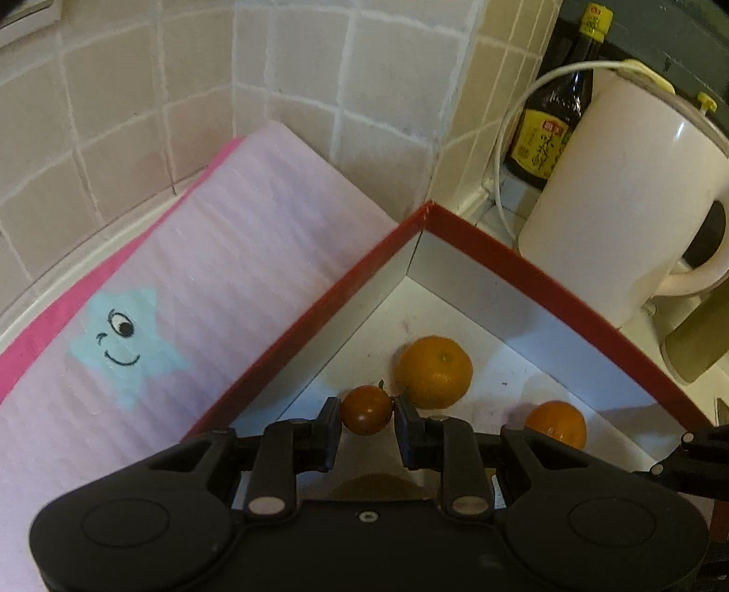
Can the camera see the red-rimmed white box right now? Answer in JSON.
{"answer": true}

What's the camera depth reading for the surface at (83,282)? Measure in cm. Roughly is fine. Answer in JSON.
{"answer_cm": 19}

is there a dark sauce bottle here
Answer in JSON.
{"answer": true}

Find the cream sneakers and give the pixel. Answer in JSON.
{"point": null}

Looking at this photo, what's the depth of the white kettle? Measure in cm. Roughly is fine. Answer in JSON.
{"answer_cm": 21}

